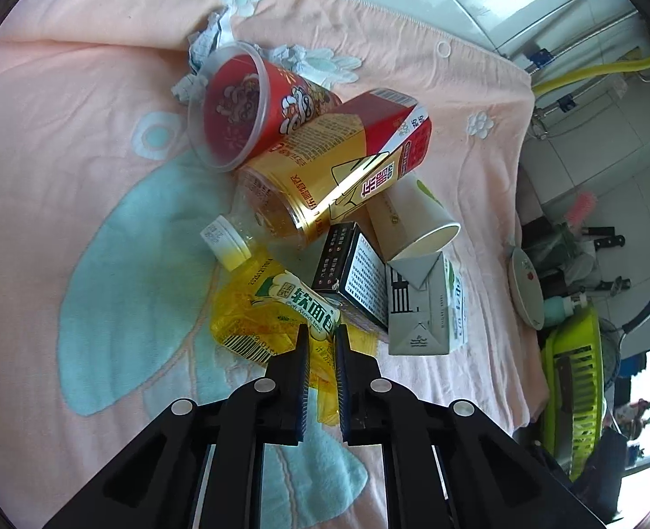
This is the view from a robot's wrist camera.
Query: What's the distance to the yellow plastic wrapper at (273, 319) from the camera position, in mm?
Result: 122mm
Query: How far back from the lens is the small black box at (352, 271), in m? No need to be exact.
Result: 0.14m
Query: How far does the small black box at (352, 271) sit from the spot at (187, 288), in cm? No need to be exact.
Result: 10cm
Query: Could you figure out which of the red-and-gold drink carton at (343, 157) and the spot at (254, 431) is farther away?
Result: the red-and-gold drink carton at (343, 157)
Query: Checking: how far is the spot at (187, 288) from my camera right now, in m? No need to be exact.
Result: 0.14m
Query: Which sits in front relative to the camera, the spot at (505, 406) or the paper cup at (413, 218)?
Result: the paper cup at (413, 218)
